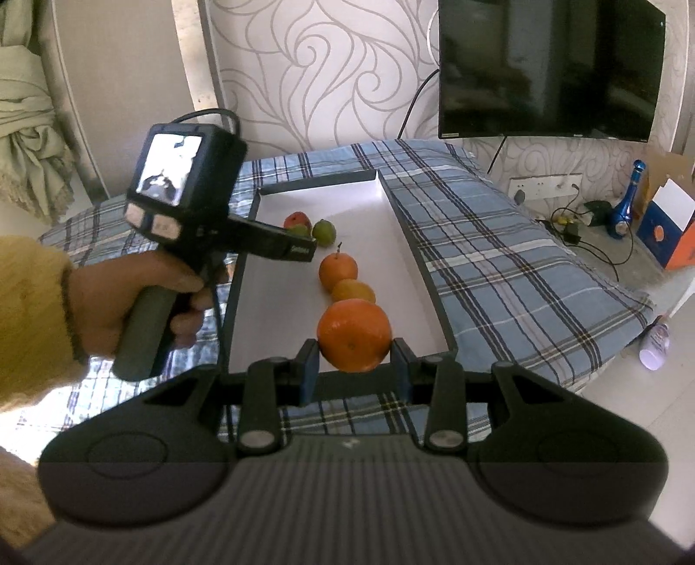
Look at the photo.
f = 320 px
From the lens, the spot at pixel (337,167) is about 54.0 centimeters away.
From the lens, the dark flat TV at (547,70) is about 56.9 centimeters away.
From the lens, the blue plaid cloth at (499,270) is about 32.2 centimeters away.
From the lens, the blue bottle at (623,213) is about 84.0 centimeters away.
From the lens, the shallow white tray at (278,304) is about 31.3 centimeters away.
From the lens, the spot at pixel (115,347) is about 16.9 centimeters away.
